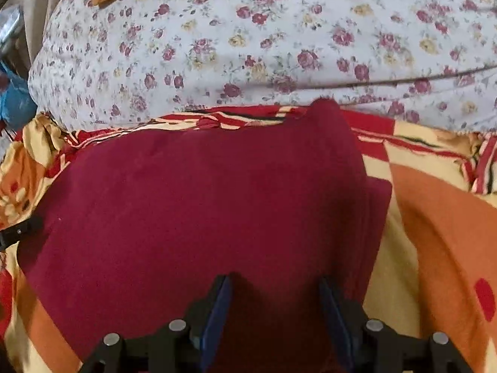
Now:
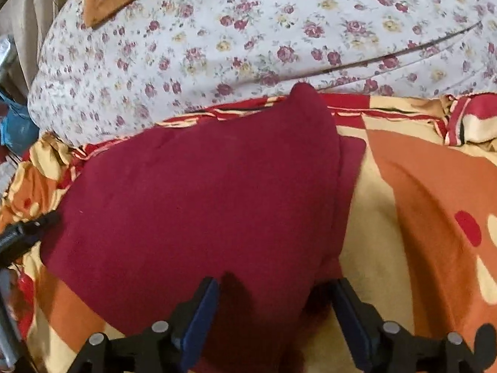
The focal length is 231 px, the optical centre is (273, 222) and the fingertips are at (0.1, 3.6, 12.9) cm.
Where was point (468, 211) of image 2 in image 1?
[487, 280]
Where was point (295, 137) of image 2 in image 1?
[313, 160]
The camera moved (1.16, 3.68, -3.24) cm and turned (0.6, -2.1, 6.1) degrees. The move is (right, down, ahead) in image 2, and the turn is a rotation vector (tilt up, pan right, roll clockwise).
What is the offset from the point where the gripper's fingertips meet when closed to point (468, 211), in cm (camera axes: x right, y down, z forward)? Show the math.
Match in image 1: (487, 280)
Lens distortion: too large to triangulate
Depth by eye: about 14.5 cm
Right of the camera: about 16.8 cm
Down from the camera: about -0.9 cm
Offset = (right, down, depth) - fingertips = (16.8, -0.9, 14.5) - (0.1, 3.6, 12.9) = (16.7, -4.5, 1.6) cm
Between the fingers? no
